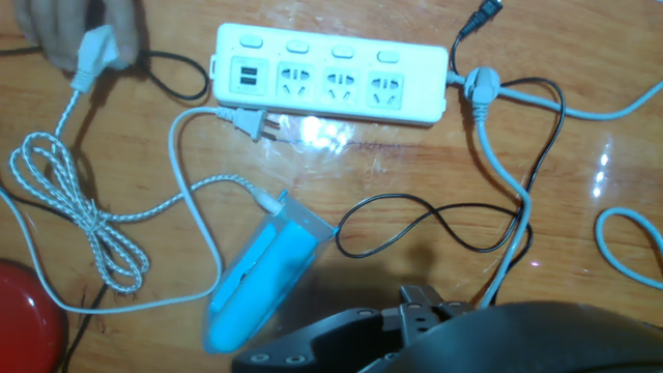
Q: Which way must the socket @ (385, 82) move to reach the long white power strip, left or right?
A: left
Q: in this photo, which way does the small white plug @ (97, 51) have to slide to end up at the socket: right or left?
A: right
Q: Quick check: is the socket narrow enough for fingers that open to 2 inches? True or false?
A: true
